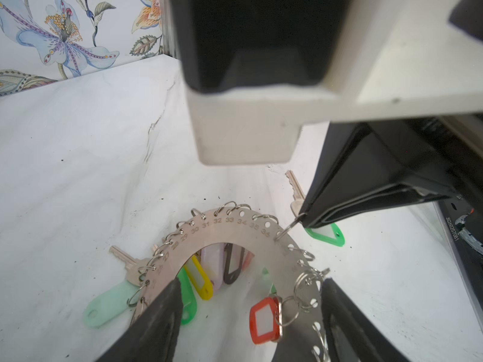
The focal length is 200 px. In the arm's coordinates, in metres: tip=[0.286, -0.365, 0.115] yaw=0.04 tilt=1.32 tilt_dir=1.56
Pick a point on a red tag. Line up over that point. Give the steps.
Red tag: at (264, 328)
Spot straight below the gripper: (250, 293)
Gap right in the picture ≈ 0.020 m
Gap up in the picture ≈ 0.001 m
Picture right, in the arm's axes = (cos(yaw), sin(yaw)) = (cos(0.04), sin(0.04)) = (0.999, 0.040)
Picture up, in the arm's axes = (-sin(yaw), cos(yaw)) = (-0.040, 0.999)
Move = gap right × picture right + gap up × picture up = 0.020 × (0.999, 0.040) + 0.001 × (-0.040, 0.999) = (0.020, 0.002) m
New position = tip + move = (0.286, -0.365) + (0.020, 0.002) = (0.306, -0.363) m
Distance to move = √(0.020² + 0.002²) = 0.02010 m
Lined up to begin with (within 0.02 m)? 0.02010 ≥ 0.02, so no
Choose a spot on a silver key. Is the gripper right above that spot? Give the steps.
Silver key: at (133, 263)
Spot straight below the gripper: (250, 293)
Gap right in the picture ≈ -0.094 m
Gap up in the picture ≈ 0.059 m
Picture right, in the arm's axes = (cos(yaw), sin(yaw)) = (cos(0.04), sin(0.04)) = (0.999, 0.040)
Picture up, in the arm's axes = (-sin(yaw), cos(yaw)) = (-0.040, 0.999)
Move = gap right × picture right + gap up × picture up = -0.094 × (0.999, 0.040) + 0.059 × (-0.040, 0.999) = (-0.096, 0.055) m
New position = tip + move = (0.286, -0.365) + (-0.096, 0.055) = (0.190, -0.310) m
Distance to move = √((-0.096)² + 0.055²) = 0.111 m
Lined up (within 0.02 m)? 0.111 ≥ 0.02, so no
